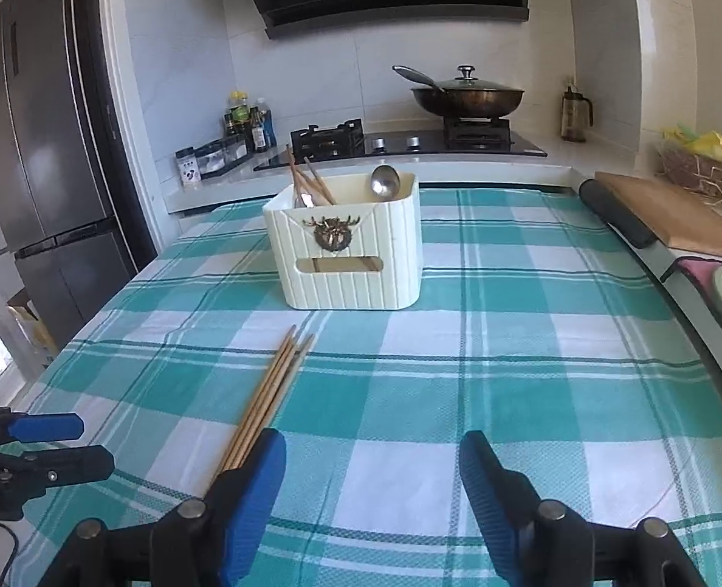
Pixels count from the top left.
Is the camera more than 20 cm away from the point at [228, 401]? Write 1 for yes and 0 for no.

1

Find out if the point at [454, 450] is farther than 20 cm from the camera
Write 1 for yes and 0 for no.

1

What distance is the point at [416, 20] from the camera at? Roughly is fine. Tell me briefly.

It's about 104 cm away.

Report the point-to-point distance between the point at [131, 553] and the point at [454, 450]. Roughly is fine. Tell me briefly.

Close to 24 cm.

